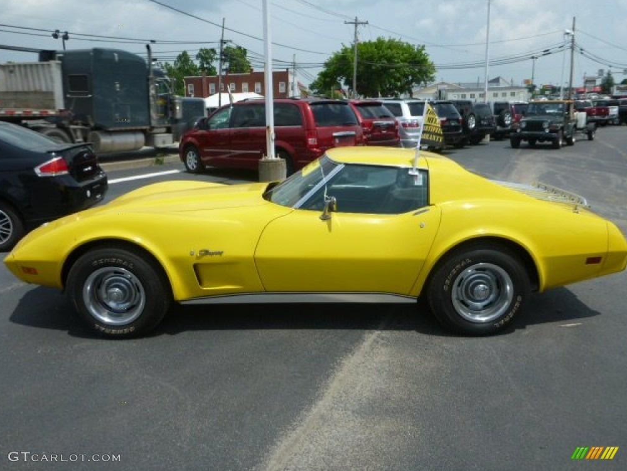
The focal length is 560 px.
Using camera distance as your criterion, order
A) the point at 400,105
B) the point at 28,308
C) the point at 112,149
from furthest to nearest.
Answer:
the point at 400,105
the point at 112,149
the point at 28,308

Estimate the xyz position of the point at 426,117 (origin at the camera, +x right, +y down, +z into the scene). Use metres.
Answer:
(0.91, -0.96, 4.55)

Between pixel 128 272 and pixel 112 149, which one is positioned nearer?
pixel 128 272

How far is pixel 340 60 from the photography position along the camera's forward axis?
6797 cm

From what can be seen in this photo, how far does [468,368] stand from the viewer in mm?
3738

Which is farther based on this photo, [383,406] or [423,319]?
[423,319]

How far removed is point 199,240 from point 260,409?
136 centimetres

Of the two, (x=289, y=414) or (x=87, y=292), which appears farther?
(x=87, y=292)

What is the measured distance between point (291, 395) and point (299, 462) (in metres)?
0.64

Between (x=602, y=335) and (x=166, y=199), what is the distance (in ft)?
11.7

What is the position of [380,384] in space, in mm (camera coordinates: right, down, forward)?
(422, 937, 3535)

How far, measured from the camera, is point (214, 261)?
4.06m

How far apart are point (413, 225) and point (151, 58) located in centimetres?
1476

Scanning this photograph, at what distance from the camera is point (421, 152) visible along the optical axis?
4845mm

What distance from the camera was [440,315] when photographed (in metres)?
4.20

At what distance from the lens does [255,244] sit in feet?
13.3

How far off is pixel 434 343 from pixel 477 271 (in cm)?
62

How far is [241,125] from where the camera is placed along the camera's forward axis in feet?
41.3

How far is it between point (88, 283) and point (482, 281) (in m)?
2.89

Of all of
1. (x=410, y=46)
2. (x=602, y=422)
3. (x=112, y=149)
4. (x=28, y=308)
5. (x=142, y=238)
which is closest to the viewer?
(x=602, y=422)

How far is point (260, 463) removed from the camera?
9.08 ft

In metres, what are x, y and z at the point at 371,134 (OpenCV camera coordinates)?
(1.45, -2.49, 13.92)

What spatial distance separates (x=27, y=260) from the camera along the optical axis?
13.6ft
